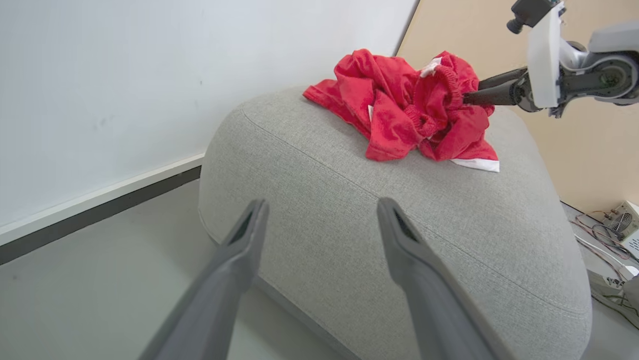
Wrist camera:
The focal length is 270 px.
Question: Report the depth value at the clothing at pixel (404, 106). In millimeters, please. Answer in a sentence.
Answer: The range from the camera to the clothing at pixel (404, 106) is 360 mm.

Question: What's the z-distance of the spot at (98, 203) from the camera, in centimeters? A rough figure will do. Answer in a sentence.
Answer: The distance between the lens and the spot at (98, 203) is 50 cm.

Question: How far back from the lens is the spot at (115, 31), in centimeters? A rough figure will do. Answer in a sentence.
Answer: The distance between the lens and the spot at (115, 31) is 39 cm.

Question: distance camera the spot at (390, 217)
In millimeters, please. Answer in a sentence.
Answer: Along the camera's viewing axis, the spot at (390, 217) is 95 mm out.

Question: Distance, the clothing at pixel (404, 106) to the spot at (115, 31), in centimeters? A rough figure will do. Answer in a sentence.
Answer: The vector from the clothing at pixel (404, 106) to the spot at (115, 31) has a length of 44 cm.

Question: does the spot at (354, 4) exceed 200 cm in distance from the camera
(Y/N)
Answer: N

